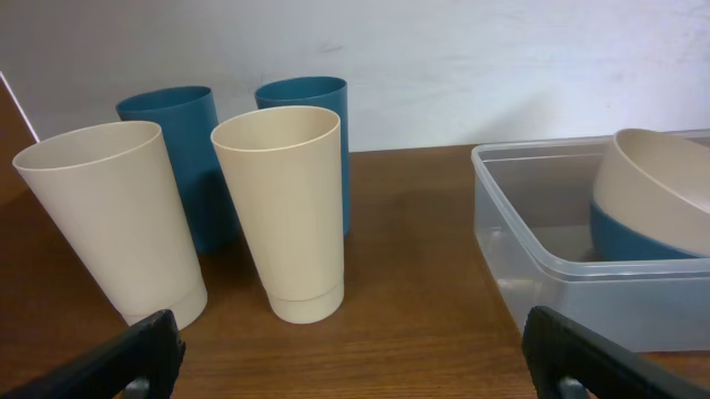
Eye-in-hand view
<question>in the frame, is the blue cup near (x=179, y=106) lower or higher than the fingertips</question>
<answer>In the frame, the blue cup near (x=179, y=106) appears higher than the fingertips.</answer>
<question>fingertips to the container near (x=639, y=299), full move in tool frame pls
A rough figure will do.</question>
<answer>The hand-frame displacement from the fingertips to the container near (x=639, y=299) is 18 cm to the right, 8 cm down and 10 cm forward.</answer>
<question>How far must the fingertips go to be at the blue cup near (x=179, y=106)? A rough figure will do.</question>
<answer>About 30 cm from the blue cup near (x=179, y=106).</answer>
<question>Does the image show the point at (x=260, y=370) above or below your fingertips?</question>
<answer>The point at (x=260, y=370) appears below the fingertips in the image.</answer>
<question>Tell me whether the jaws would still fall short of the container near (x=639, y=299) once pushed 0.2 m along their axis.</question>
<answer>no</answer>
